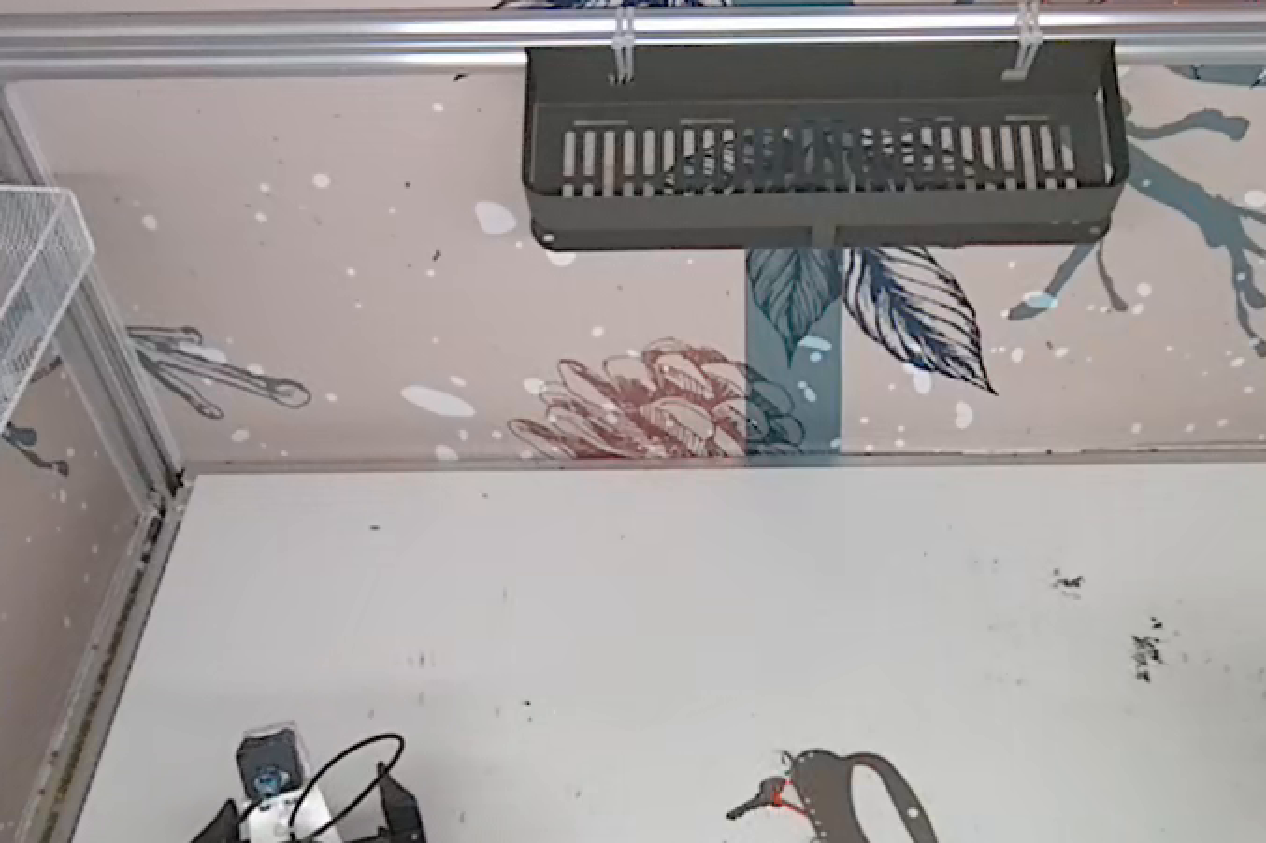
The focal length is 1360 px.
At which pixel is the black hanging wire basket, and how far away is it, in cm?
(730, 146), 110.7 cm
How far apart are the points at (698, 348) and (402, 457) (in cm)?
31.0
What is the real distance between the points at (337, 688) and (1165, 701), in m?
0.664
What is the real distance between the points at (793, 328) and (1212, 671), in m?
0.458
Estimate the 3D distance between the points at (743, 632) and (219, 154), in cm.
56.0
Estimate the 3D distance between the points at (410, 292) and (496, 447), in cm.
18.6
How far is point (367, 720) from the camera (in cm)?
108.3
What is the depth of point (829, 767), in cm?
103.7
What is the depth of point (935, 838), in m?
0.998
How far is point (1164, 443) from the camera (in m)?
1.293
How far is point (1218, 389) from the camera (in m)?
1.245
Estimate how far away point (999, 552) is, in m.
1.178
